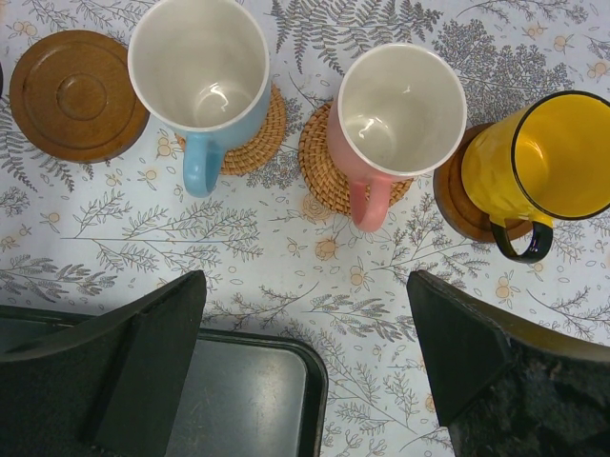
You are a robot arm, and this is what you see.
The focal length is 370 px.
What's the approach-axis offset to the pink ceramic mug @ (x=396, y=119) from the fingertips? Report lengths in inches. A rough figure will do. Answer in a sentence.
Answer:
Projected onto the approach axis, the distance from the fingertips to the pink ceramic mug @ (x=396, y=119) comes to 7 in.
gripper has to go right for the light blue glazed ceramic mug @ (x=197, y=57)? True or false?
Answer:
false
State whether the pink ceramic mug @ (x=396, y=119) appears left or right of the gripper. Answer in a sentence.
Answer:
With the gripper as reference, the pink ceramic mug @ (x=396, y=119) sits to the right.
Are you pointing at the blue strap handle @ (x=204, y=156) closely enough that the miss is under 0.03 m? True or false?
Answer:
false
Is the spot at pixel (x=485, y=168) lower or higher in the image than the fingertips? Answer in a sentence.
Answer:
The spot at pixel (x=485, y=168) is higher in the image.
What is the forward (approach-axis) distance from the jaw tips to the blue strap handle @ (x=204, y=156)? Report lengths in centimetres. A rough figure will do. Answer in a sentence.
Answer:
The fingertips would come level with the blue strap handle @ (x=204, y=156) after a forward move of 10 cm.
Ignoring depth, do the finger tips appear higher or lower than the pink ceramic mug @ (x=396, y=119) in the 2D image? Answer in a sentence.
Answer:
In the 2D image, the finger tips appear lower than the pink ceramic mug @ (x=396, y=119).
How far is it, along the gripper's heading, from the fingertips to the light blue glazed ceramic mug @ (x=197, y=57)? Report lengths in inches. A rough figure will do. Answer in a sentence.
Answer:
The gripper's remaining advance to be level with the light blue glazed ceramic mug @ (x=197, y=57) is 8 in.
